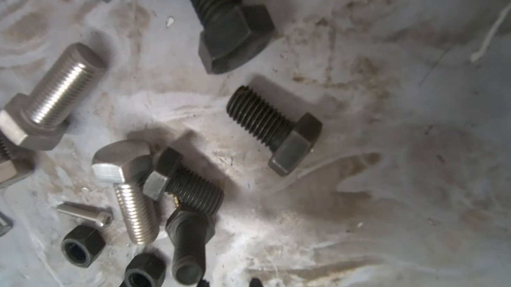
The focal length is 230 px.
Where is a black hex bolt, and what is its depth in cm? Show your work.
Location: (288, 138)
Edges: (234, 92), (306, 154)
Size in pixels = √((306 − 234)² + (154 − 92)²) = 95 px
True size ≈ 3.3 cm
Distance from the camera = focal length × true size / size in pixels = 230 × 3.3 / 95 = 8.0 cm
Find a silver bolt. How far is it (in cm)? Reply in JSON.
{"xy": [101, 217], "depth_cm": 13.3}
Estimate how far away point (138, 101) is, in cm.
11.0
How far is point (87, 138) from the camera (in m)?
0.124
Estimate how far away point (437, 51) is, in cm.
7.9
